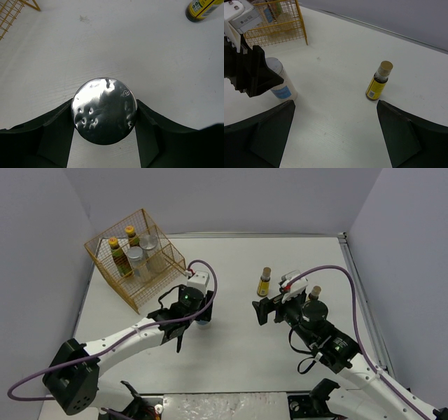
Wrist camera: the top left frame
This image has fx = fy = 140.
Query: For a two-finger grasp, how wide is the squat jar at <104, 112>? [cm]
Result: 5.3
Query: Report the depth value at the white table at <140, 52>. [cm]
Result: 27.3
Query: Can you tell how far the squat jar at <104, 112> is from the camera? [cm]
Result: 10.8
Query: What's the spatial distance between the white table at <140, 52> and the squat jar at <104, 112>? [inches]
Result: 7.8
